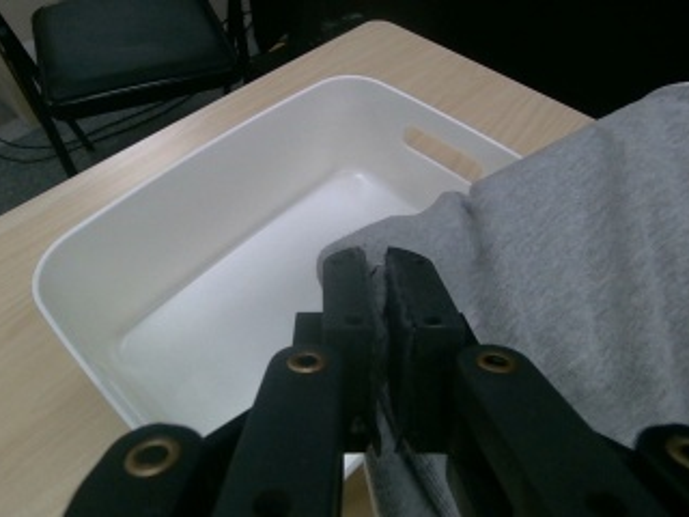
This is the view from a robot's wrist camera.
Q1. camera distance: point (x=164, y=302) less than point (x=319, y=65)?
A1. yep

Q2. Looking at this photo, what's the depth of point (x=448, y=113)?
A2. about 49.6 cm

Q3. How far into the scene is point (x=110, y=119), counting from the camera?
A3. about 143.3 cm

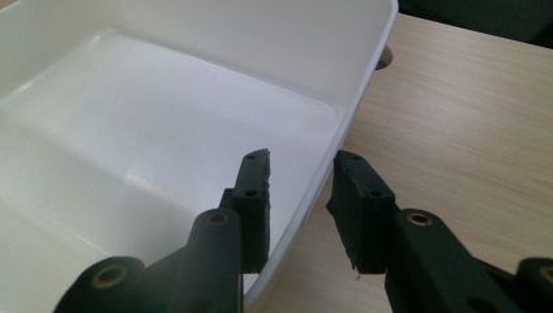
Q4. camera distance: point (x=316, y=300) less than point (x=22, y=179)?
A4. yep

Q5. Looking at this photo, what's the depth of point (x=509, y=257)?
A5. about 16.3 cm

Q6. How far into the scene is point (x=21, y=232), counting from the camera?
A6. about 17.4 cm

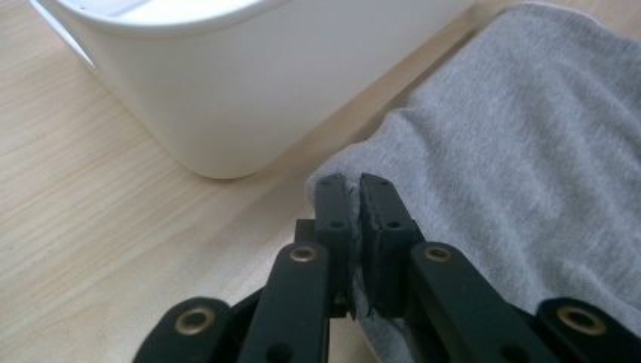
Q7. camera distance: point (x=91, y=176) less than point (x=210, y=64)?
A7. nope

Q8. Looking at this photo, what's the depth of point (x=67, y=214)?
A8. about 16.0 cm

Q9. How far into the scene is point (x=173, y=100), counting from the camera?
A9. about 11.0 cm

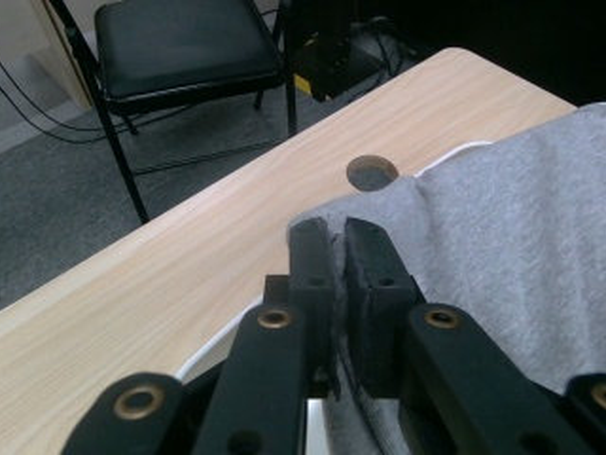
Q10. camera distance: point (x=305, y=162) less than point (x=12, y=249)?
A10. yep

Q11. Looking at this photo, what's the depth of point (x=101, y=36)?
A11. about 91.6 cm

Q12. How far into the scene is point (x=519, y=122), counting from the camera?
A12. about 43.8 cm

